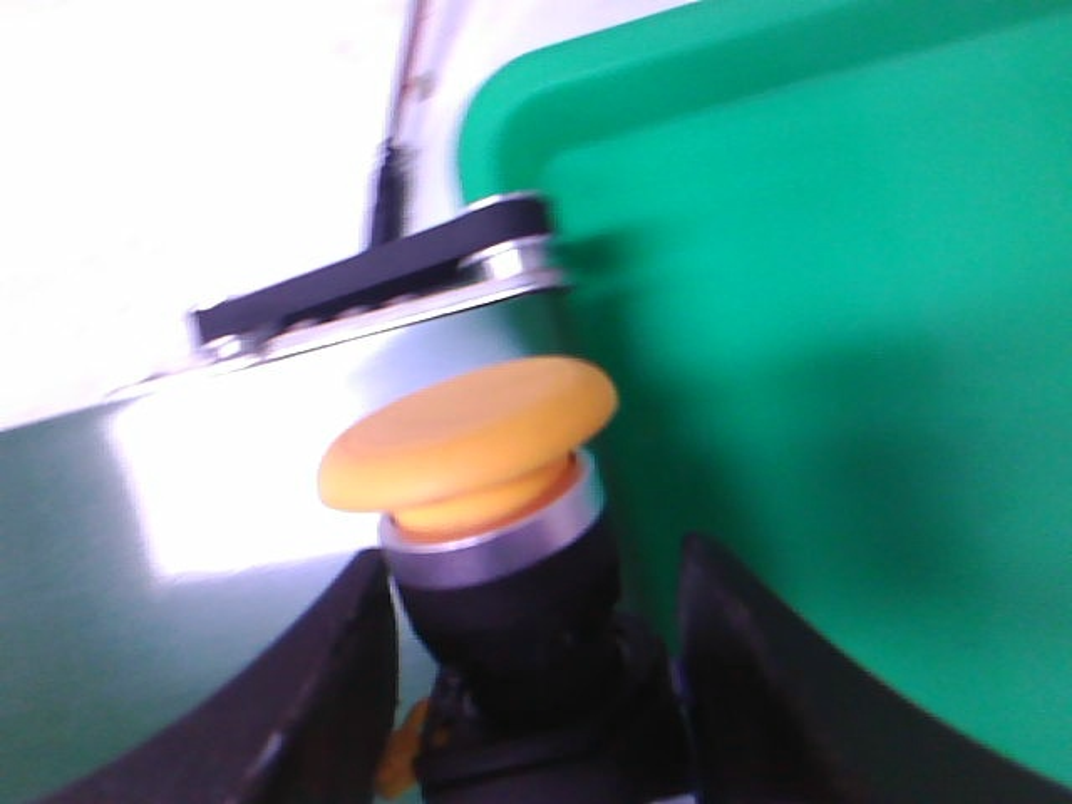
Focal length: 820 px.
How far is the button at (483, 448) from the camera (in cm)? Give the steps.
Actual span ≈ 4.0 cm
Edge pixels: (334, 507), (615, 397)
Span in the image = √((615 − 334)² + (507 − 397)²) = 302 px
Distance = focal length × actual span / span in the image = 820 × 4.0 / 302 = 10.9 cm
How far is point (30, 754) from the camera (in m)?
0.22
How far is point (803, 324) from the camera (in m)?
0.27
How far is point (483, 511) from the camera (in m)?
0.10
